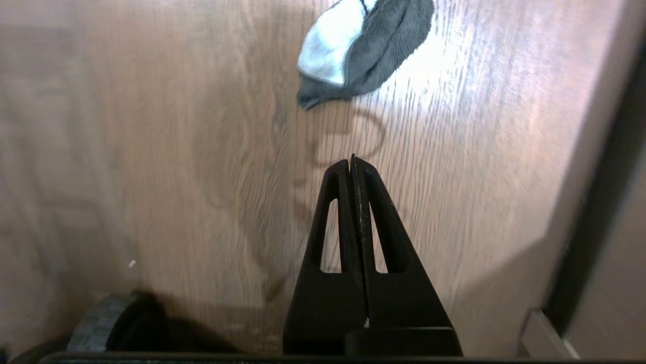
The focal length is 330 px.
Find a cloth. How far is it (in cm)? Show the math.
Location: (361, 48)
Edge pixels: (299, 55), (411, 55)
Apparent span = 411 − 299 = 112 px
Physical span ≈ 11.9 cm
Distance = focal length × physical span ÷ apparent span = 330 × 11.9 ÷ 112 = 35.1 cm
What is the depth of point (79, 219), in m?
0.49
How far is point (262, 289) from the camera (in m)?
0.50
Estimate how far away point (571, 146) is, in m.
0.40
